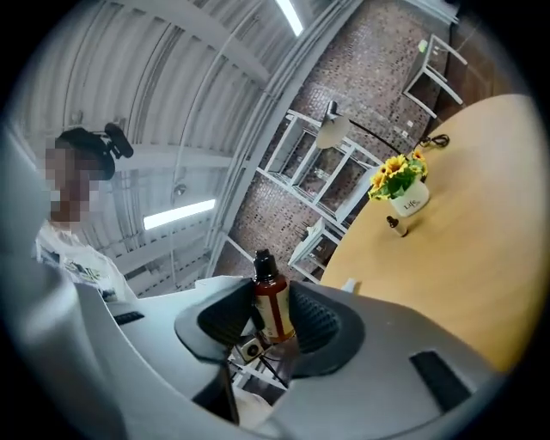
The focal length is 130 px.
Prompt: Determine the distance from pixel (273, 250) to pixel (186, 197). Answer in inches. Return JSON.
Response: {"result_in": 89.1}

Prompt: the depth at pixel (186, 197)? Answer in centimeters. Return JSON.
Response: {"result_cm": 230.4}

